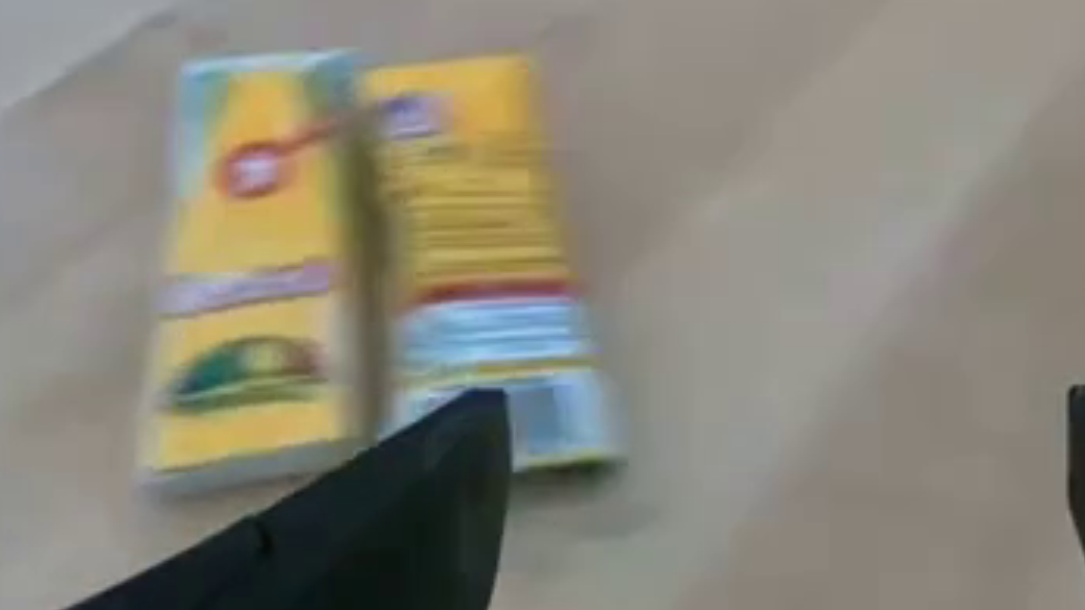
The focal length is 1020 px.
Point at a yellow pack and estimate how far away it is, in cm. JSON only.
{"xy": [251, 411], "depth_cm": 16.6}
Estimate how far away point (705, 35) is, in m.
0.243
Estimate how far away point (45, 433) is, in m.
0.180
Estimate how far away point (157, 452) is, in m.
0.163
